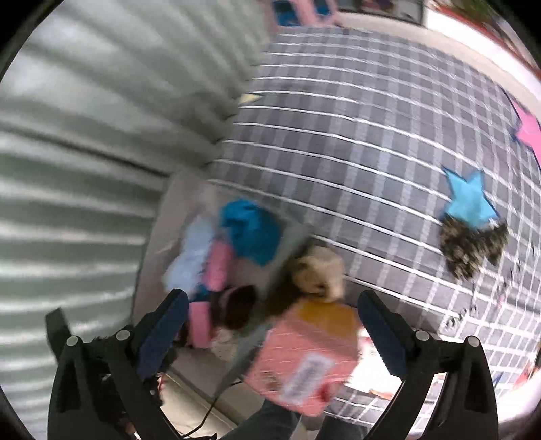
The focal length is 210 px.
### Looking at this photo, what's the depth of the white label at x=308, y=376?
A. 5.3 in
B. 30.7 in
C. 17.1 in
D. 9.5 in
A

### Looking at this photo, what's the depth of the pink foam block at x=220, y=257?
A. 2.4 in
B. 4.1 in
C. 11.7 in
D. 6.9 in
C

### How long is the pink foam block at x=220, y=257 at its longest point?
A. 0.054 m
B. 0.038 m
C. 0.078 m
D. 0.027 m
C

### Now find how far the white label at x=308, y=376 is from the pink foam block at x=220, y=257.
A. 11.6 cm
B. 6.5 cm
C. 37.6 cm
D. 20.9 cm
D

